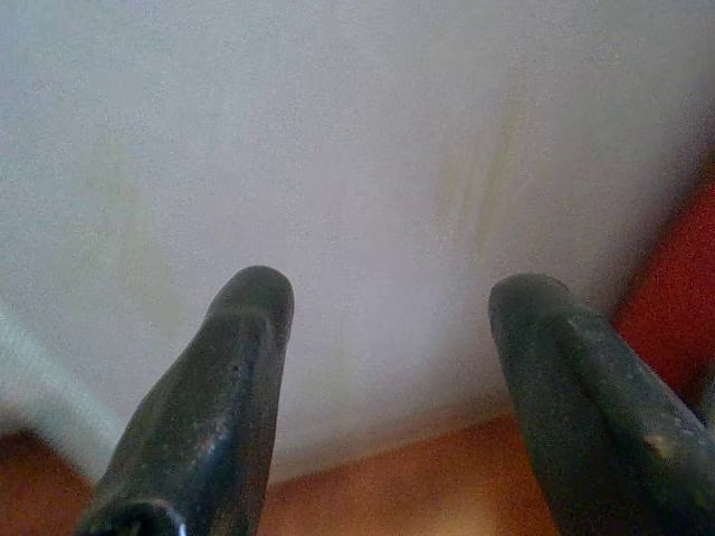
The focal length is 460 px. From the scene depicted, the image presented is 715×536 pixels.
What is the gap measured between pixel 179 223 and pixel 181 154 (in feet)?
0.161

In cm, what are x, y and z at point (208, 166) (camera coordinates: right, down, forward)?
(-8.4, -5.6, 25.2)

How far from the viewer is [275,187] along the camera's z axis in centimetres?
27.4

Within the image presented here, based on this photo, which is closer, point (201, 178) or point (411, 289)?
point (201, 178)

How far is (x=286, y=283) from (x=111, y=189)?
0.193m

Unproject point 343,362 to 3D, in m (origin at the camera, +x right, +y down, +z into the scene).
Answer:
(-0.015, 0.097, 0.458)

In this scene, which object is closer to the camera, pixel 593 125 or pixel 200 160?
pixel 200 160

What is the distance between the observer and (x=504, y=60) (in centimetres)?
25.1

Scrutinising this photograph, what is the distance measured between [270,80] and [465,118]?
0.118 meters

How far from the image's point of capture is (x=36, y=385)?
1.178ft

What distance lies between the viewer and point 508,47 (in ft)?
0.805

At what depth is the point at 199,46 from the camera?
208mm

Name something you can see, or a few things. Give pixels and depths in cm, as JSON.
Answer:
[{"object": "pale wall", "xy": [336, 145], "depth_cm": 26.4}]

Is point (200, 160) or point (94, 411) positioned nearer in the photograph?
point (200, 160)

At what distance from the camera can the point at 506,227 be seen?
359mm

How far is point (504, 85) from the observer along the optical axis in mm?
262

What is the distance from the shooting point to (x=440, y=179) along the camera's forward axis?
30.5 cm

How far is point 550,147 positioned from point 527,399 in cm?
26.7
